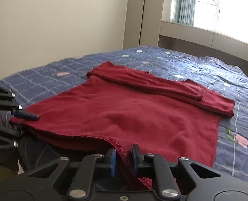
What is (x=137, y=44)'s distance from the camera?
2.171 metres

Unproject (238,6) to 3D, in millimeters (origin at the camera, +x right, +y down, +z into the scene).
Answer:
(1710, -1454, 1557)

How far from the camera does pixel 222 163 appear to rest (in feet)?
0.693

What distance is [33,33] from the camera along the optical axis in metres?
1.159

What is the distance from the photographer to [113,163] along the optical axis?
0.100 metres

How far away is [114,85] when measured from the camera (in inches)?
18.86

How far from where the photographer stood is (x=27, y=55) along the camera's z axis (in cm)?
119.1

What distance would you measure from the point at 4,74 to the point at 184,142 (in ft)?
4.725

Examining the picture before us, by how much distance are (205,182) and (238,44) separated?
1984 millimetres

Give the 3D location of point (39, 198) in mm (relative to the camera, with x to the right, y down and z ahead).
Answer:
(-33, 38, 46)

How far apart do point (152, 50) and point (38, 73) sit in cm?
91.6

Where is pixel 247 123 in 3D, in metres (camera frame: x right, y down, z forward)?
(0.349, 0.061, 0.341)

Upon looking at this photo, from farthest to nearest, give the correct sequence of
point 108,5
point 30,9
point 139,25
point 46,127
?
point 139,25, point 108,5, point 30,9, point 46,127

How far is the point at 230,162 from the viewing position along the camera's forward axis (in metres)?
0.215

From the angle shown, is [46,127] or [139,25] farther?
[139,25]

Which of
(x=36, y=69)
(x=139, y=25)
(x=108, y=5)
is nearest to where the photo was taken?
(x=36, y=69)

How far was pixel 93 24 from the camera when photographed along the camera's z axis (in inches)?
66.76

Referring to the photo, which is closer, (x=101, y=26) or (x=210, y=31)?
(x=210, y=31)

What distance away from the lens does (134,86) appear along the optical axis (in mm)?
478

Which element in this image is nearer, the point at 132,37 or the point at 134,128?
the point at 134,128

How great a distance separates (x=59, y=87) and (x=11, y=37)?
1.080m

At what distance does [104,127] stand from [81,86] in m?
0.223

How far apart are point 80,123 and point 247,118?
0.470 metres
